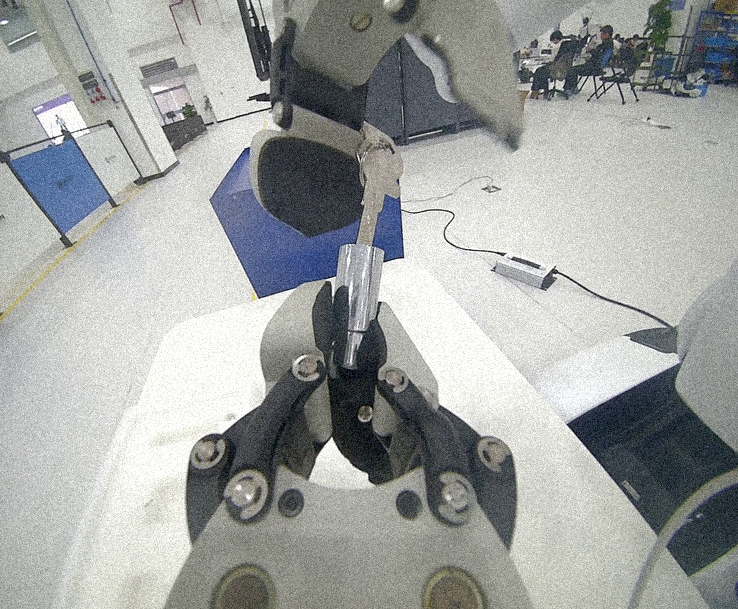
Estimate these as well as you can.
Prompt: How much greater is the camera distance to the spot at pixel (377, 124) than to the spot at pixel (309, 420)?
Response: 12 ft

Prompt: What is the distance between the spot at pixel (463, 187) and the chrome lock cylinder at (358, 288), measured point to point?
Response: 9 ft

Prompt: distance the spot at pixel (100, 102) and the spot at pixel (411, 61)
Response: 17 ft

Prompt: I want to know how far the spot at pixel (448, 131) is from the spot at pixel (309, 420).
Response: 16 ft

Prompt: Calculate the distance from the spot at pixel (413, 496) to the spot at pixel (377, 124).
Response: 14 ft

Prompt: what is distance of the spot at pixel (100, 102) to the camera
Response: 14 ft

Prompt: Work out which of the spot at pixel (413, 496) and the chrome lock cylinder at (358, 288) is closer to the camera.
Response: The spot at pixel (413, 496)

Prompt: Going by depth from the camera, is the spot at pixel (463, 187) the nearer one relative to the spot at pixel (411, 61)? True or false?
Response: True

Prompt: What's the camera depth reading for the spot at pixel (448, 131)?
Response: 13 ft

